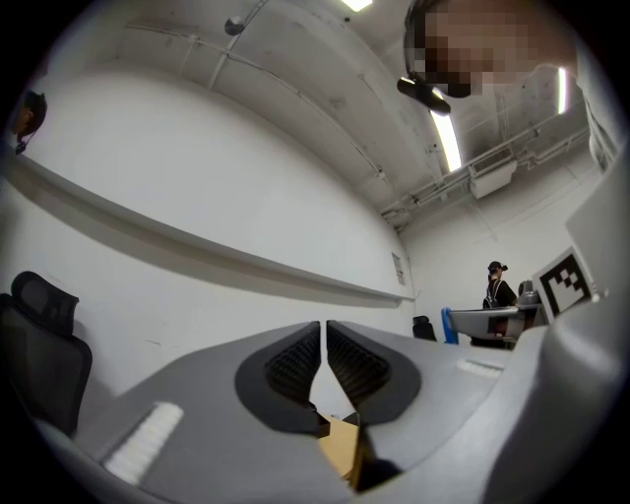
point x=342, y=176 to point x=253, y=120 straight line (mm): 1365
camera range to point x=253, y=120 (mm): 1149
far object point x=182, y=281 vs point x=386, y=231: point x=386, y=231
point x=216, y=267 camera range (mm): 707
